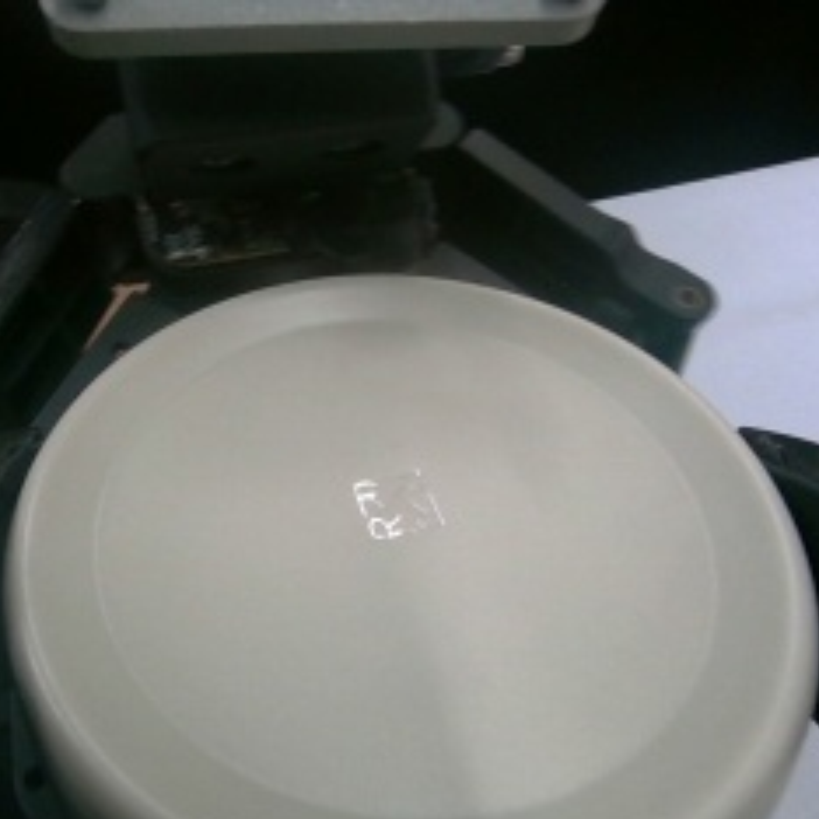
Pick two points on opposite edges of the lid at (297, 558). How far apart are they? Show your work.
Physical span ≈ 7.5 cm
Edge pixels: (12, 558), (799, 558)
Apparent span = 799 - 12 = 787 px
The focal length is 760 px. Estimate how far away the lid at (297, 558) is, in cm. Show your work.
Depth = focal length · physical span / apparent span = 760 · 7.5 / 787 = 7.2 cm
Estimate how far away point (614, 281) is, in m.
0.129
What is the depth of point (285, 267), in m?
0.129
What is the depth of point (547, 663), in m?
0.067
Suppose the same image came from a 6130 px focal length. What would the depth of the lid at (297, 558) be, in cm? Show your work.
Depth = focal length · physical span / apparent span = 6130 · 7.5 / 787 = 58.4 cm
